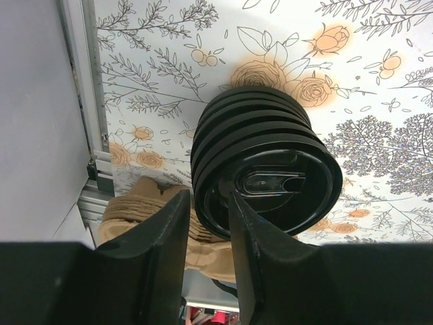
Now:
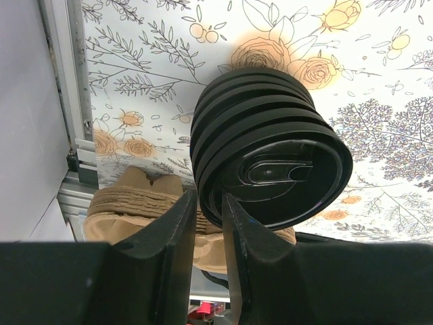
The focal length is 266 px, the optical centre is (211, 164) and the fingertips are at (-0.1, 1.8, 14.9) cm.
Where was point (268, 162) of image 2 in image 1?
[262, 173]
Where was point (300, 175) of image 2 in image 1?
[294, 186]
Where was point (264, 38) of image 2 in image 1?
[259, 61]
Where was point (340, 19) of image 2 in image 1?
[330, 43]
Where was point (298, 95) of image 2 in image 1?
[292, 111]
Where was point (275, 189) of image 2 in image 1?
[271, 200]
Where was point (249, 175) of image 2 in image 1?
[244, 185]
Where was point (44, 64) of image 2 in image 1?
[68, 84]
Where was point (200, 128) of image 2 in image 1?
[199, 139]
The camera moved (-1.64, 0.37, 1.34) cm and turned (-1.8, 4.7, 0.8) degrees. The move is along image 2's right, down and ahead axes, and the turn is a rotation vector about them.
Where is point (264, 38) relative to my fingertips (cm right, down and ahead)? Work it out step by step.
In image 1: (259, 61)
Lens distortion: small
Corrected for the turn = (259, 61) rotated by (1.8, -4.7, -0.8) degrees = (236, 52)
Disparity in x = 236 - 264 = -28 px
Pixels from centre = 236 - 211 = 25 px
Depth = (focal length · move right - pixels from centre · move ahead) / disparity = (266 · (-1.64) - 25 · 1.34) / (-28) = (-436.24 - 33.5) / (-28) = -469.74 / (-28) = 16.8 cm
Right of the camera ≈ 3.4 cm
Down from the camera ≈ -8.1 cm
From the fingertips = (right, down, depth) - fingertips = (3.4, -8.1, 16.8) - (-0.1, 1.8, 14.9) = (3.5, -9.9, 1.9) cm
Would the fingertips close on that exact spot? no
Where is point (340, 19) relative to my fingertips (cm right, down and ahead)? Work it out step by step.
In image 1: (330, 43)
Lens distortion: small
Corrected for the turn = (330, 43) rotated by (1.8, -4.7, -0.8) degrees = (305, 35)
Disparity in x = 305 - 340 = -35 px
Pixels from centre = 305 - 211 = 94 px
Depth = (focal length · move right - pixels from centre · move ahead) / disparity = (266 · (-1.64) - 94 · 1.34) / (-35) = (-436.24 - 125.96) / (-35) = -562.2 / (-35) = 16.1 cm
Right of the camera ≈ 7.9 cm
Down from the camera ≈ -8.9 cm
From the fingertips = (right, down, depth) - fingertips = (7.9, -8.9, 16.1) - (-0.1, 1.8, 14.9) = (8.0, -10.7, 1.2) cm
Would the fingertips close on that exact spot? no
